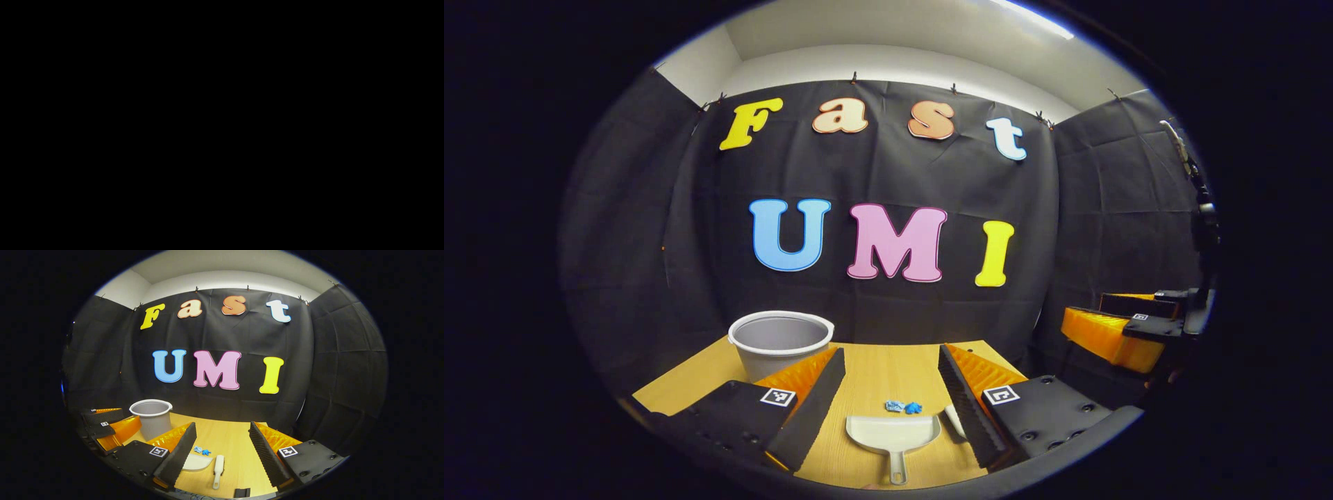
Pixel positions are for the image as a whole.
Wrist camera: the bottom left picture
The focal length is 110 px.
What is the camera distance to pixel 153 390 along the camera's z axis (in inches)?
32.00

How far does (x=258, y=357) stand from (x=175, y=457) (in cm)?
66.2

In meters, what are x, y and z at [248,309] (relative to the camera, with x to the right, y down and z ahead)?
(0.178, -0.538, 0.540)

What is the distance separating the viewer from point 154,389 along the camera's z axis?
80.8 cm

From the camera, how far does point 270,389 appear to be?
66.4cm

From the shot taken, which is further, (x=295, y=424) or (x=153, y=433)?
(x=295, y=424)

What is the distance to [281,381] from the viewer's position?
639 mm

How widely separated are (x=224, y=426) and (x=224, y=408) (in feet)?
0.423

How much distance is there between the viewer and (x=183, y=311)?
605mm

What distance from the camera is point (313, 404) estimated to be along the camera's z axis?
0.570 metres

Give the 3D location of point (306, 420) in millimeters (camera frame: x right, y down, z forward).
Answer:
(608, 276, 603)

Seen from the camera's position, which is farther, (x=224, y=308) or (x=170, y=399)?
(x=170, y=399)

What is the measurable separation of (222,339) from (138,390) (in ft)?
2.720

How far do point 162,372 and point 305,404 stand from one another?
1.055 meters

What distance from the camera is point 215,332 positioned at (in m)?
0.615

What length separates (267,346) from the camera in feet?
1.952
